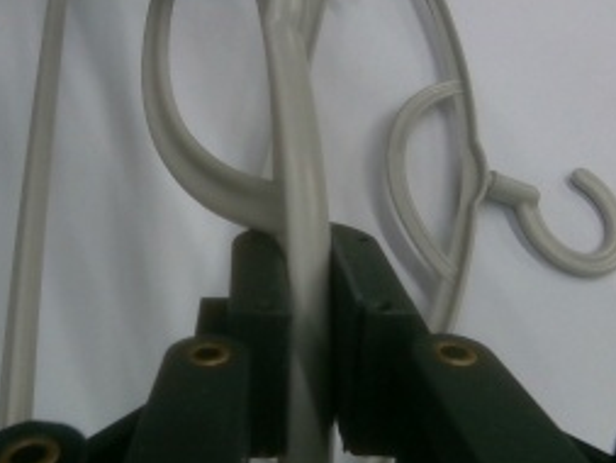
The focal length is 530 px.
* **the point at x=312, y=398 depth estimate:** 83 mm.
* **deeper of the point at x=118, y=349 and the point at x=478, y=162:** The point at x=478, y=162.
* **the point at x=205, y=132 distance from lens:** 246 mm.
* **depth to the point at x=37, y=356:** 182 mm.
* **camera depth of the point at x=383, y=232:** 247 mm.
* **range to the point at x=86, y=84:** 239 mm.
* **real distance the point at x=478, y=162 to the point at x=383, y=232:** 64 mm.
